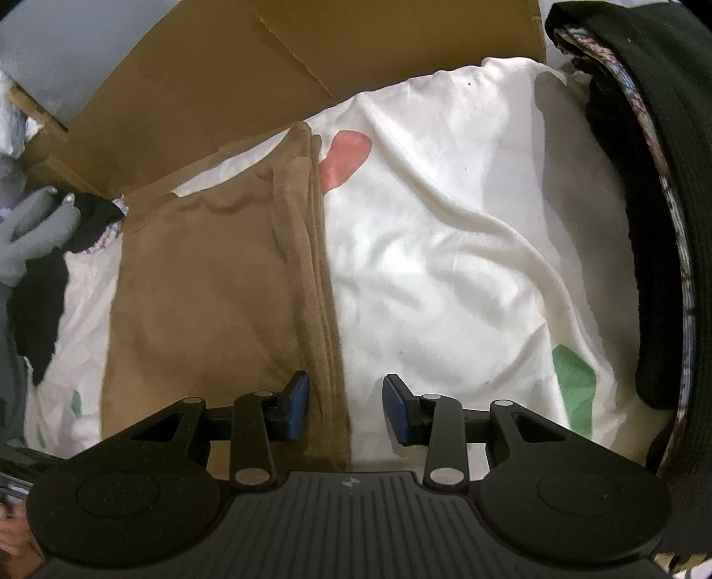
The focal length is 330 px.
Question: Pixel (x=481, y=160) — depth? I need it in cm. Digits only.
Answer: 19.2

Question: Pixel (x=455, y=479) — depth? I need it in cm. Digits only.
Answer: 5.7

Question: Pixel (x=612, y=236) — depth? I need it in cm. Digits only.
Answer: 13.4

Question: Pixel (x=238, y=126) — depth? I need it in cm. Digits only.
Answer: 38.9

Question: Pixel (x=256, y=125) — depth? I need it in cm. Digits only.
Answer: 38.3

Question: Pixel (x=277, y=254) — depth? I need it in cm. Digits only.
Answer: 22.3

